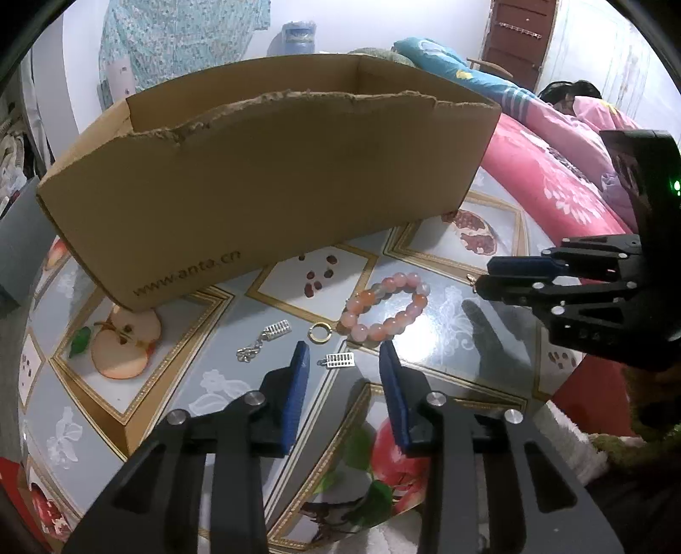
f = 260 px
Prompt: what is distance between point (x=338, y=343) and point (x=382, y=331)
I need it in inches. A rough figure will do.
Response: Estimated: 1 in.

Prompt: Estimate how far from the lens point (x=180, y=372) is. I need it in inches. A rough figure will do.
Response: 5 in or so.

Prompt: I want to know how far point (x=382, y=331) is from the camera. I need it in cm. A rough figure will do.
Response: 14 cm or so.

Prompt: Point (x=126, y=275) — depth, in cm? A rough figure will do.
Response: 11 cm.

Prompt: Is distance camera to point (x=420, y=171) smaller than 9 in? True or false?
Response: true

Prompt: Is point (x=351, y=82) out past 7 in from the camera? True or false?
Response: true

